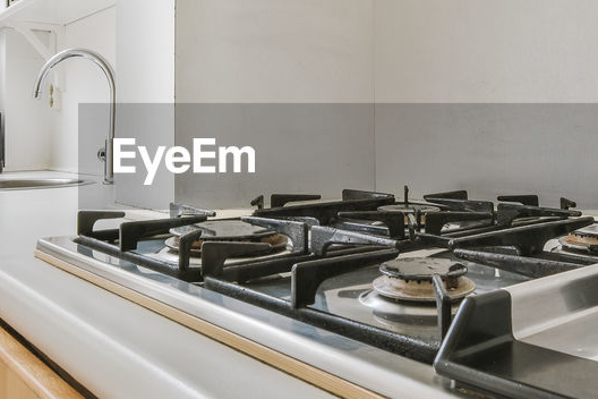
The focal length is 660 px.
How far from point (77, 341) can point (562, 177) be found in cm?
81

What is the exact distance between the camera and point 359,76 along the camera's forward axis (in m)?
1.40

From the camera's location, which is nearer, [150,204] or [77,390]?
[77,390]

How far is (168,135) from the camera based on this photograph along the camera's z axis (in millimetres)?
1214

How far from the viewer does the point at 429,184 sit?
1269mm

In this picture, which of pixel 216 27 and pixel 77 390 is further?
pixel 216 27

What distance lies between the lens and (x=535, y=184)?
1.06 m

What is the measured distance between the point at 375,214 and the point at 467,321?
0.51m

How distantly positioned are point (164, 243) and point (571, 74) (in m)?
0.67

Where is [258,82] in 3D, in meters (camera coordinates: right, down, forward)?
(-0.08, -0.23, 1.26)

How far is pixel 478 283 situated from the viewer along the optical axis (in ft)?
1.56

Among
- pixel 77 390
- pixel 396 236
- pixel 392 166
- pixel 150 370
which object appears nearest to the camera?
pixel 150 370

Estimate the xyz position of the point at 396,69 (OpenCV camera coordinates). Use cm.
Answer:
(20, -27, 134)

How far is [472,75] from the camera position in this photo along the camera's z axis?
1.15 m

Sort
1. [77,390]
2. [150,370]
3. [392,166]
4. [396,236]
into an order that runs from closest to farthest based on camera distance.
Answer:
[150,370]
[77,390]
[396,236]
[392,166]

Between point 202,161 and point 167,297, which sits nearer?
point 167,297

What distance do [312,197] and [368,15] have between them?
0.54 metres

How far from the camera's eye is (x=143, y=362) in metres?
0.38

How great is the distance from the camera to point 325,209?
868 millimetres

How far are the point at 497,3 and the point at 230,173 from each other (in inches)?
22.4

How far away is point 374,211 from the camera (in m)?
0.84

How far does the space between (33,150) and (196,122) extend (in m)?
1.51

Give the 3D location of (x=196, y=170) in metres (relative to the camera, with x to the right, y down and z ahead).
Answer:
(-0.19, -0.06, 1.23)
